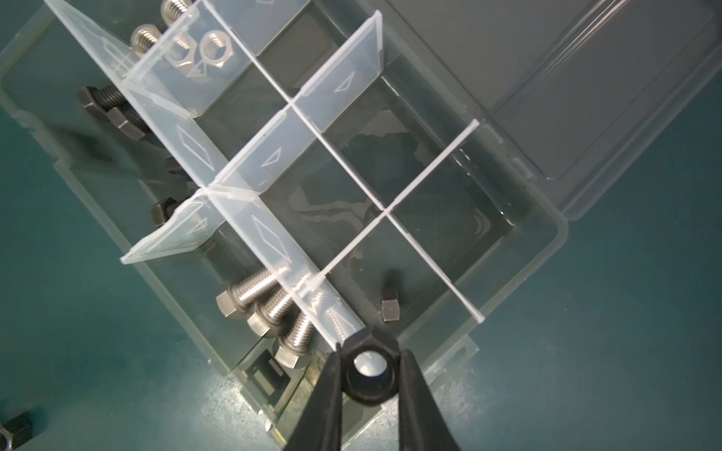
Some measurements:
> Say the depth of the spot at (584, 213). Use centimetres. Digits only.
18.1
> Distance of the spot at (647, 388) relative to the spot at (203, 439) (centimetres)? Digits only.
33.0
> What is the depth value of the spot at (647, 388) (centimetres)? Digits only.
18.0
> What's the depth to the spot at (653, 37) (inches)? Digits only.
6.8
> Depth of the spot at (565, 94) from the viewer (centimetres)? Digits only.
17.8
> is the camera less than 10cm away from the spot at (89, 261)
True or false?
False
